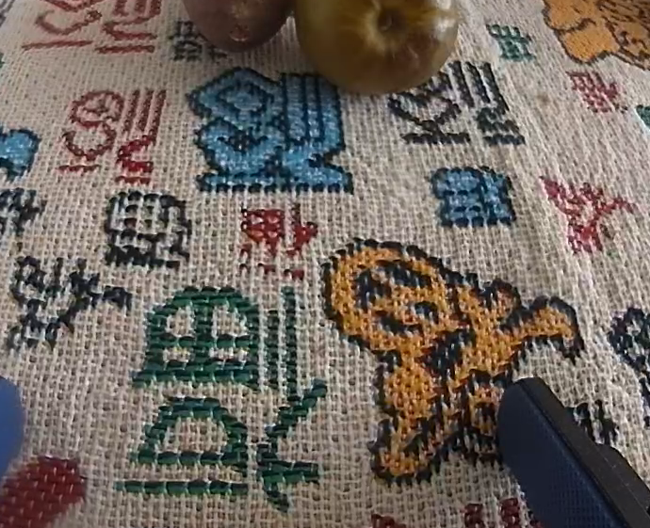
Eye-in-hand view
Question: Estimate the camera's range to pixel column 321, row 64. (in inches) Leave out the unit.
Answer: 6.3

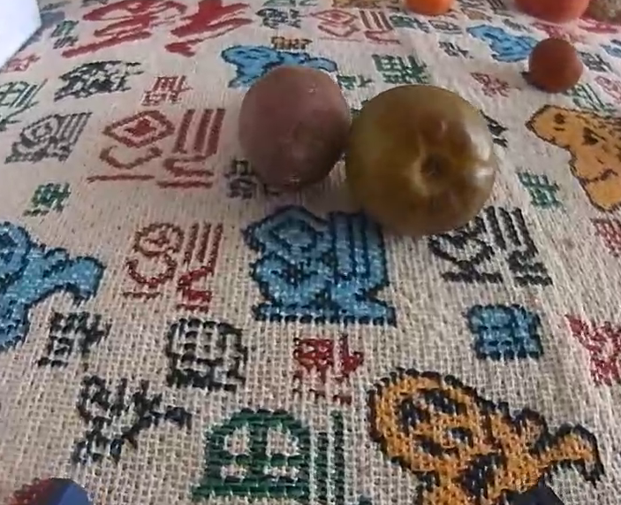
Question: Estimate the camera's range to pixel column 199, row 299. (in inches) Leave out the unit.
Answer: 6.1

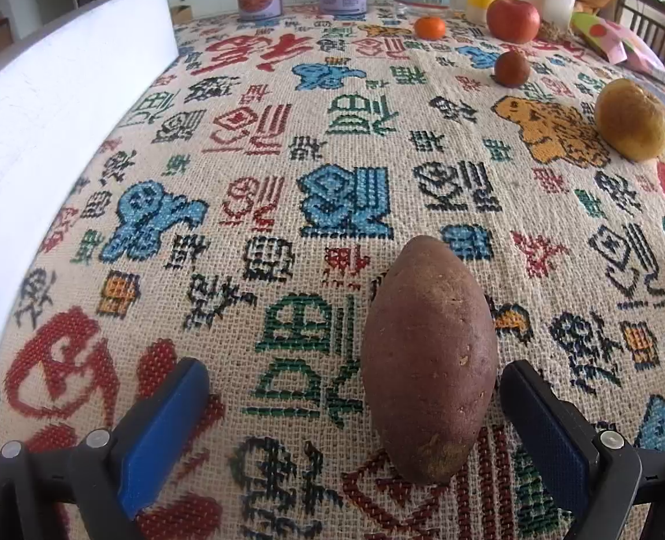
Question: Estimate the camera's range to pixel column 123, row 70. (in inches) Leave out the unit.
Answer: 9.1

